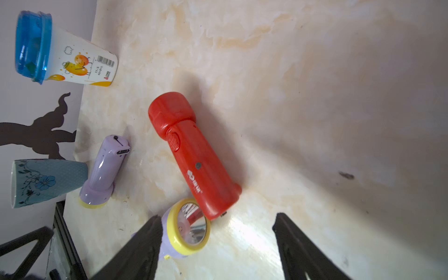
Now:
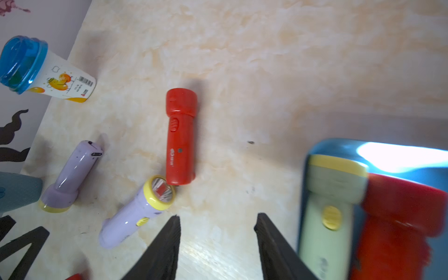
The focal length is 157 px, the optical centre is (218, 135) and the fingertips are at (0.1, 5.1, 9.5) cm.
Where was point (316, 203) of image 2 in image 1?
out of view
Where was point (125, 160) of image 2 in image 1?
[152, 162]
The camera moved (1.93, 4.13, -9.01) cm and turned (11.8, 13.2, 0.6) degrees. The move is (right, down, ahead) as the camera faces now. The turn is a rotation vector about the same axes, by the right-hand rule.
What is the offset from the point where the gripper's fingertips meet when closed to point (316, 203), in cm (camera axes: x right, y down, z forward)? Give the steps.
Same point in image 1: out of view, so can't triangulate
Depth by eye ≈ 14.0 cm
Right of the camera ≈ 8.8 cm
Down from the camera ≈ 5.7 cm
Offset = (right, down, depth) - fingertips = (8.8, 5.7, 14.0) - (0.1, 5.1, 9.5) = (8.7, 0.6, 4.5) cm
Would closing now pinch that exact spot? no
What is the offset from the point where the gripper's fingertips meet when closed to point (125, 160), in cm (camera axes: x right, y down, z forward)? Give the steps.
Same point in image 1: (152, 162)
Lens distortion: small
Corrected for the turn = (152, 162) rotated by (-11.8, -13.2, -0.6) degrees = (98, 205)
Parallax in y = 205 - 160 = 45 px
Pixels from centre = 205 - 135 = 70 px
Depth = (focal length * move down - pixels from centre * move ahead) / parallax = (157 * 4.13 - 70 * (-9.01)) / 45 = (648.41 - (-630.7)) / 45 = 1279.11 / 45 = 28.4 cm
Right of the camera = (x - centre x) * depth / focal length = (125 - 218) * 28.4 / 157 = -16.8 cm
Down from the camera = (y - centre y) * depth / focal length = (160 - 135) * 28.4 / 157 = 4.5 cm
Offset = (right, down, depth) - fingertips = (-16.8, 4.5, 28.4) - (0.1, 5.1, 9.5) = (-16.9, -0.6, 18.9) cm
Would closing now pinch that exact spot? no
